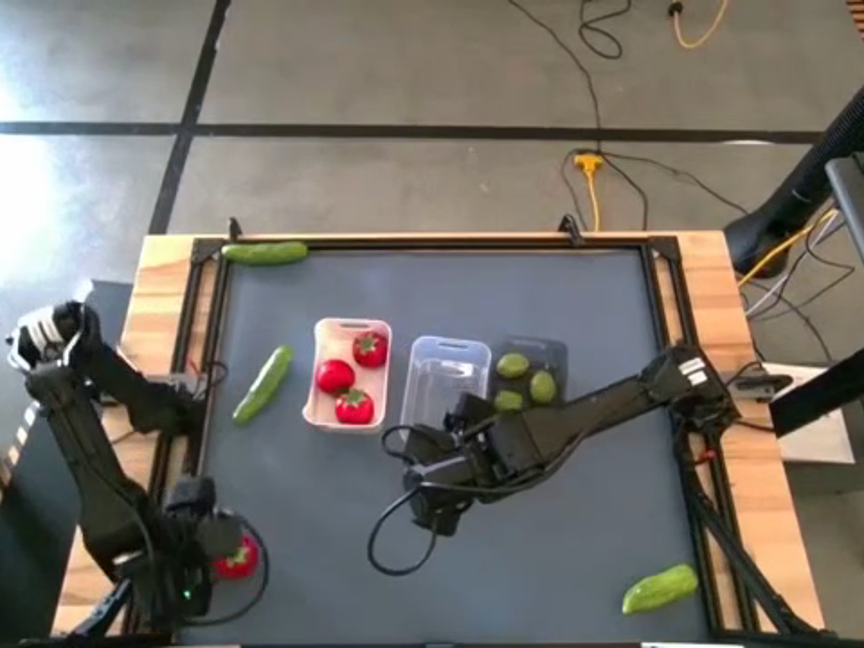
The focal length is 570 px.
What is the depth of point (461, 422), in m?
0.781
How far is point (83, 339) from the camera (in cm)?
66.6
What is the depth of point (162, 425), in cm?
91.1
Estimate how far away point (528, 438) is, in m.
0.593
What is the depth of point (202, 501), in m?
0.817
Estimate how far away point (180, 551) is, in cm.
73.5
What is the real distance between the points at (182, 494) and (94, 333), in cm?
27.3
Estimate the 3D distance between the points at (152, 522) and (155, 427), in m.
0.295
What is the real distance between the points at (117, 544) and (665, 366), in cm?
63.5
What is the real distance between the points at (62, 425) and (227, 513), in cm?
24.7
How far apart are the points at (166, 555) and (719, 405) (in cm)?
66.2
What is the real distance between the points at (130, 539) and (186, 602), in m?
0.108
